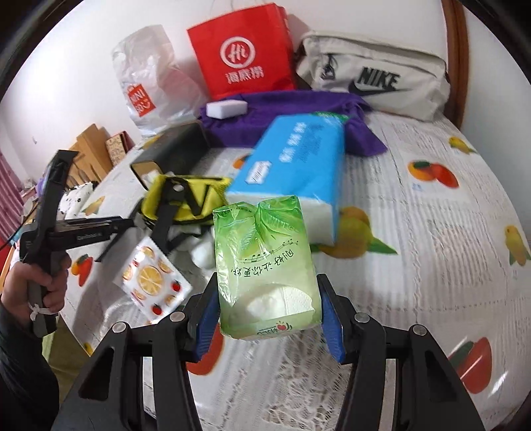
<question>If the camera moved only as far as the fruit-print packet at [152, 282] is away, would it still fall short of the white sponge? Format: JSON</question>
<answer>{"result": "yes"}</answer>
<question>Using column numbers that increase to the right, is the column of the white sponge the smaller number compared with the Nike pouch? Format: JSON</question>
<answer>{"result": "yes"}</answer>
<question>Which horizontal direction in the camera image points from the Nike pouch toward the white sponge: left or right? Format: JSON</question>
<answer>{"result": "left"}</answer>
<question>Could the gripper sweep through the whole left half of the photo and hit the fruit-print packet at [152, 282]? Format: JSON</question>
<answer>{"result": "yes"}</answer>
<question>If two balls were rolled at equal speed straight from the camera, one to the fruit-print packet at [152, 282] and one to the white sponge, which object would be hit later, the fruit-print packet at [152, 282] or the white sponge? Format: JSON</question>
<answer>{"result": "the white sponge"}</answer>
<question>To pass between the fruit-print packet at [152, 282] and the green tissue pack at [265, 265] without going around either, which side of the fruit-print packet at [152, 282] should the fingers skim past, right or left? Format: JSON</question>
<answer>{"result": "right"}</answer>
